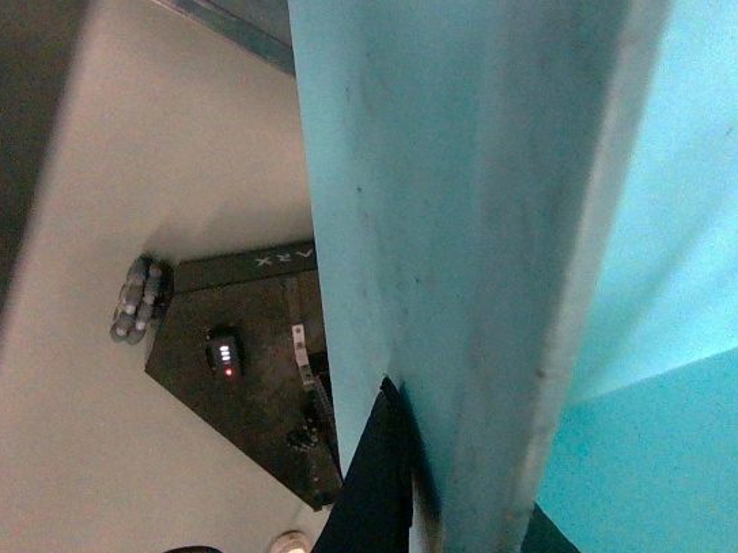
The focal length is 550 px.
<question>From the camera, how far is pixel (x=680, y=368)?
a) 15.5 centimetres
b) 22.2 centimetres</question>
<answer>b)</answer>
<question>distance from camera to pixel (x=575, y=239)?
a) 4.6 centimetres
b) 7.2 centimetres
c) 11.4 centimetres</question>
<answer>a)</answer>
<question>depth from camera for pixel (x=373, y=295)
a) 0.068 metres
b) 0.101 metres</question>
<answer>b)</answer>
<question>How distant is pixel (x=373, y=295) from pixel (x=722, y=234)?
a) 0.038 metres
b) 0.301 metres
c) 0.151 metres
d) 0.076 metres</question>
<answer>c)</answer>
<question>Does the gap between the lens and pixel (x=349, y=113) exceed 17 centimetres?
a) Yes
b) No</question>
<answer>b)</answer>
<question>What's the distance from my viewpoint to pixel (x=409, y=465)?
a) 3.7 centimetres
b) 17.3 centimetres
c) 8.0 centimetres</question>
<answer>c)</answer>
